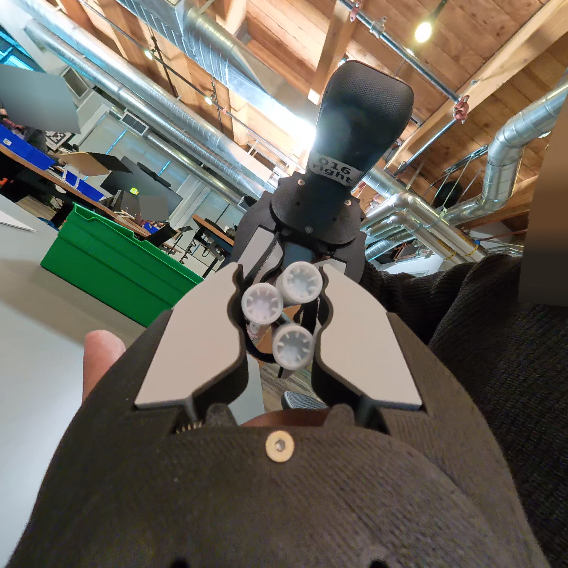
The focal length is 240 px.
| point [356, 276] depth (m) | 0.18 |
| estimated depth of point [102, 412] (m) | 0.06 |
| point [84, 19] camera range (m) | 4.39 |
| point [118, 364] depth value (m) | 0.07 |
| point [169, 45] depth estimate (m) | 3.68 |
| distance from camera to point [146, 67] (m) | 4.57 |
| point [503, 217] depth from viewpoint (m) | 2.41 |
